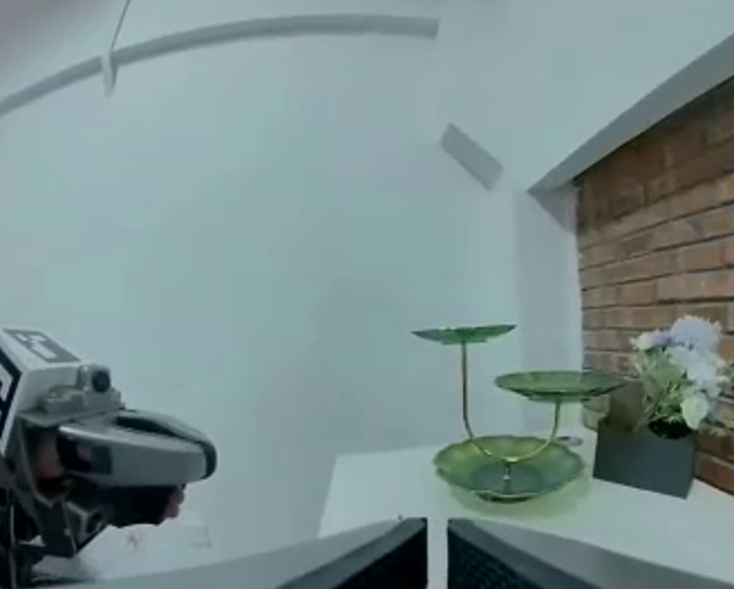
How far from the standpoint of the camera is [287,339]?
1.016m

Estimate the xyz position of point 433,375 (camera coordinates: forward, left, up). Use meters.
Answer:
(0.996, -0.197, -0.245)

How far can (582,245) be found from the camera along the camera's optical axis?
0.857m

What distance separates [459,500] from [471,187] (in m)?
0.933

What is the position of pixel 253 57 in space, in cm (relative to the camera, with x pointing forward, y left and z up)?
(112.7, 42.6, 84.6)

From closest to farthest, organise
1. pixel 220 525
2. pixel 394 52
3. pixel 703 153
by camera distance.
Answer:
pixel 703 153 → pixel 220 525 → pixel 394 52

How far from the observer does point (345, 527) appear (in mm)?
413

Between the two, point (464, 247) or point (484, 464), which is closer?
point (484, 464)

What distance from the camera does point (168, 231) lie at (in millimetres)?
1064

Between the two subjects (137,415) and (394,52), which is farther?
(394,52)

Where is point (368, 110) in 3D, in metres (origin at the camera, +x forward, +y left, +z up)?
(1.094, 0.013, 0.609)

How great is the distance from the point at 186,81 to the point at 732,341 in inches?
66.80

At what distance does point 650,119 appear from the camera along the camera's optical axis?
1.617ft

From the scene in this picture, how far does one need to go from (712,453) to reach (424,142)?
114.5 centimetres

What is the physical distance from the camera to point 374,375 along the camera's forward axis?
3.270ft

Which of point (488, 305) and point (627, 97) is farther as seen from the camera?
point (488, 305)

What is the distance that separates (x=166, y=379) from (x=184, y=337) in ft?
0.490

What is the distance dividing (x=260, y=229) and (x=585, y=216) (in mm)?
958

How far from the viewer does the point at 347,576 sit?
0.203 ft

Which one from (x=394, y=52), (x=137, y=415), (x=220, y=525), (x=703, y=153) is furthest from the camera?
(x=394, y=52)

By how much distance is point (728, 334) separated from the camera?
382 mm

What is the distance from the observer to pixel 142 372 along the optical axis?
1.021 metres

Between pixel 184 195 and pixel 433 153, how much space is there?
80.6 cm
